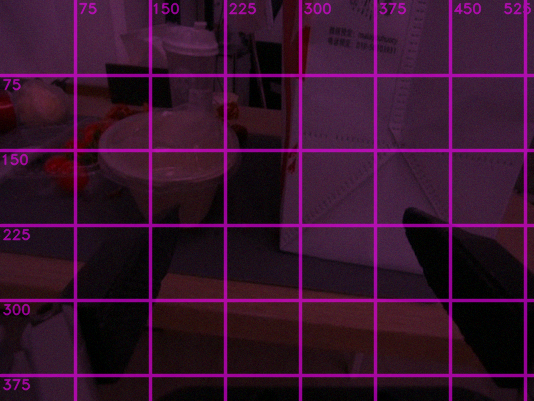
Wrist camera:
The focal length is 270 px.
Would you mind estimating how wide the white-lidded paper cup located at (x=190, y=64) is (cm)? 7.6 centimetres
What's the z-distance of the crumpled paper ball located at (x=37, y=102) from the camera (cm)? 53.1 centimetres
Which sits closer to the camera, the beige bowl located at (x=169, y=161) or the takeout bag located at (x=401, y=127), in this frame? The takeout bag
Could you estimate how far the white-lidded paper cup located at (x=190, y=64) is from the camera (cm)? 42.2 centimetres
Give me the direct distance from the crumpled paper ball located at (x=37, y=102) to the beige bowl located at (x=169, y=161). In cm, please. 45.6 centimetres
